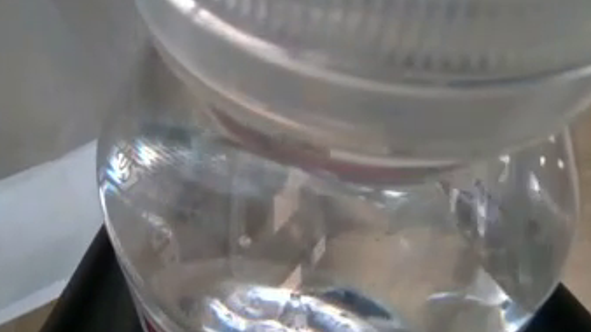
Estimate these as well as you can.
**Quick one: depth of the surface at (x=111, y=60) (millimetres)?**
~281 mm

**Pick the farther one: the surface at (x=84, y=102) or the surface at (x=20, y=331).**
the surface at (x=84, y=102)

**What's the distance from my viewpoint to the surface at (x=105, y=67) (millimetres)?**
~278 mm

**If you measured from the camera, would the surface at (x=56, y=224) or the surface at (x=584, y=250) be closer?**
the surface at (x=56, y=224)

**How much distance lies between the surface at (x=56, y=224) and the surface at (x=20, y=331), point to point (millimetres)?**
~86 mm

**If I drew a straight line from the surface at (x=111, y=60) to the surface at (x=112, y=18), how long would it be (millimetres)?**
~23 mm

